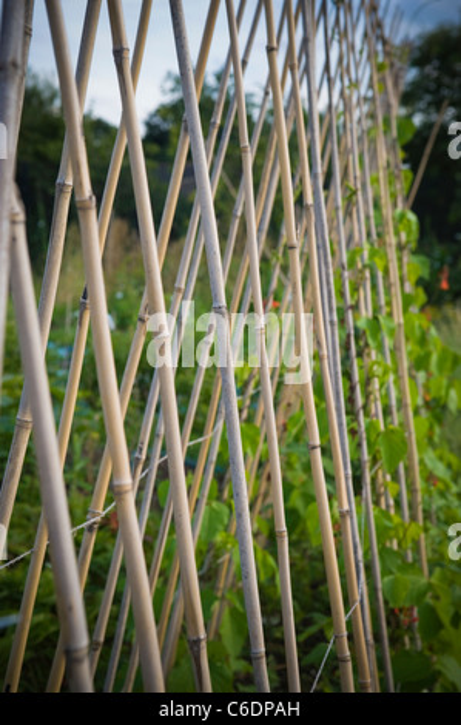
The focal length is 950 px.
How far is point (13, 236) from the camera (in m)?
0.802
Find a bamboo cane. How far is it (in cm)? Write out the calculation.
Location: (48, 463)
Opposite edges: (16, 204), (80, 690)
Size in the image = sqrt((80 - 16)^2 + (690 - 204)^2) = 490 px
Physical size: about 42.0 cm
Depth = focal length * physical size / size in the image = 950 * 42.0 / 490 = 81.4 cm
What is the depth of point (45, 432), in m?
0.810
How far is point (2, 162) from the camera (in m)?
0.820
